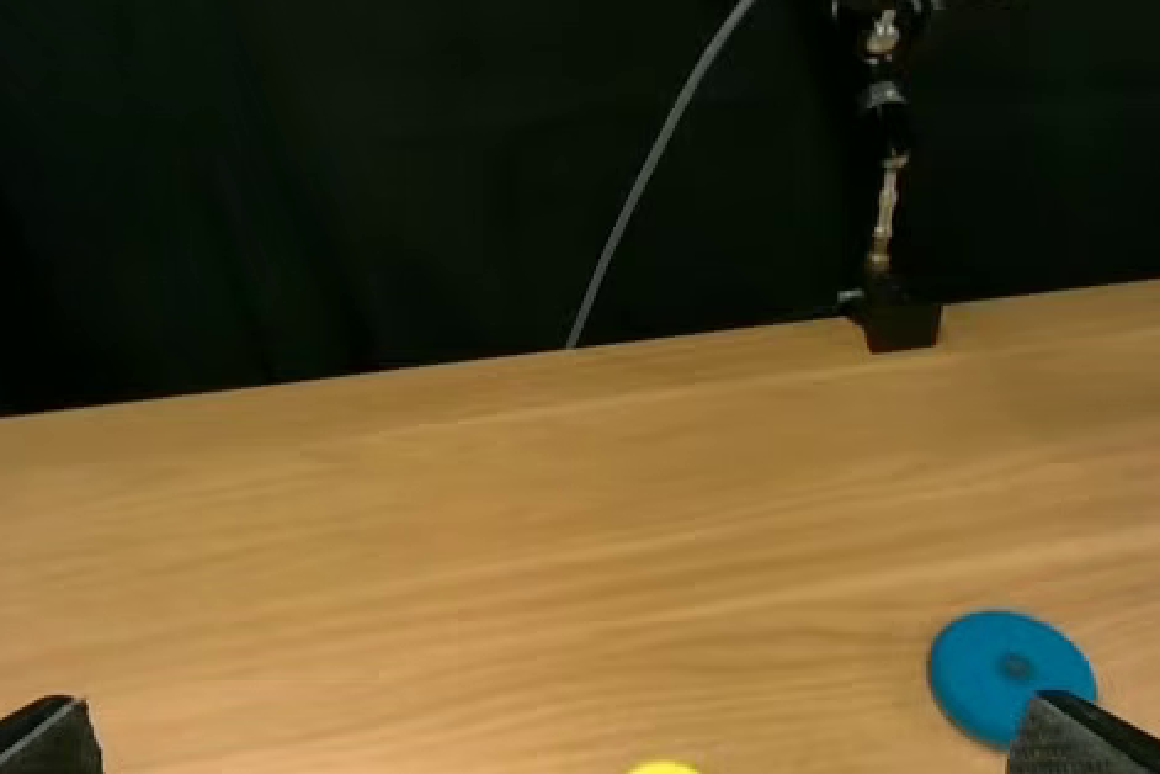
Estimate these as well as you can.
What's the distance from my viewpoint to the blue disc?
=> Approximately 16.1 inches.
